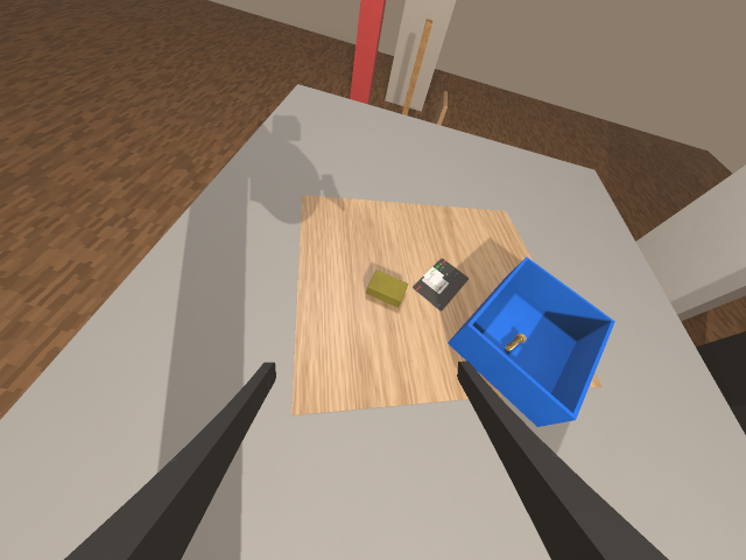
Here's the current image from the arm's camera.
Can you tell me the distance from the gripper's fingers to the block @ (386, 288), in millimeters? 247 mm
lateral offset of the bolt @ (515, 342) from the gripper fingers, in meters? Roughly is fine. right by 0.20 m
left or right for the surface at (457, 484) right
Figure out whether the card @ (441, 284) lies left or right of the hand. right
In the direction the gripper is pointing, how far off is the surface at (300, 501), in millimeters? 86 mm
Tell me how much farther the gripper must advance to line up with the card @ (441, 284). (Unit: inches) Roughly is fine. 11 in
